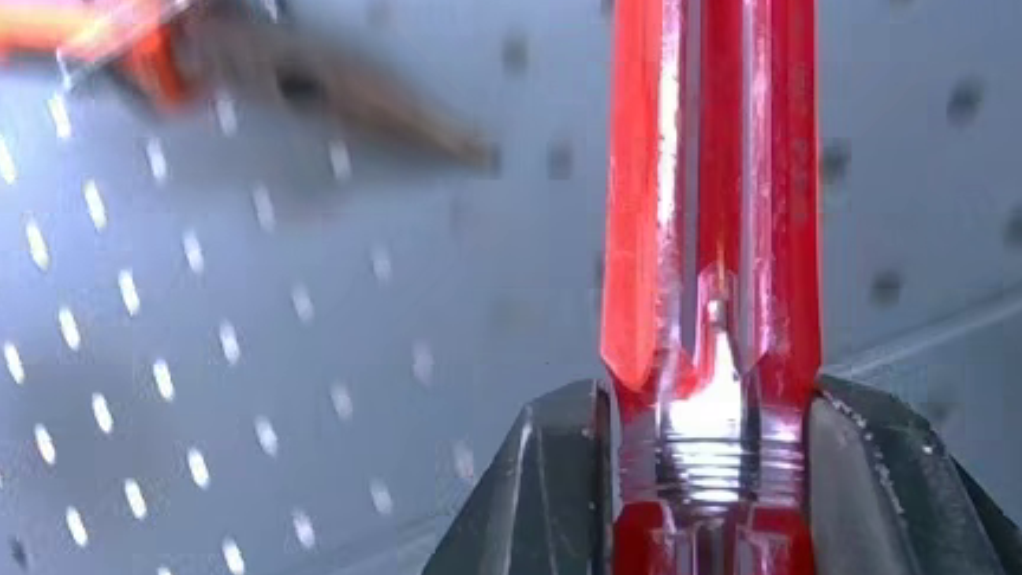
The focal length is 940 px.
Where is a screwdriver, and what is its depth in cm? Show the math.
Position in the image: (710, 242)
Edge pixels: (602, 345), (819, 345)
Apparent size = 819 - 602 = 217 px
Real size: about 2.4 cm
Distance from the camera = focal length * real size / apparent size = 940 * 2.4 / 217 = 10.4 cm
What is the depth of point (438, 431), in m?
0.203
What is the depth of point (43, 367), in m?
0.241
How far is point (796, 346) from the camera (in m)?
0.099
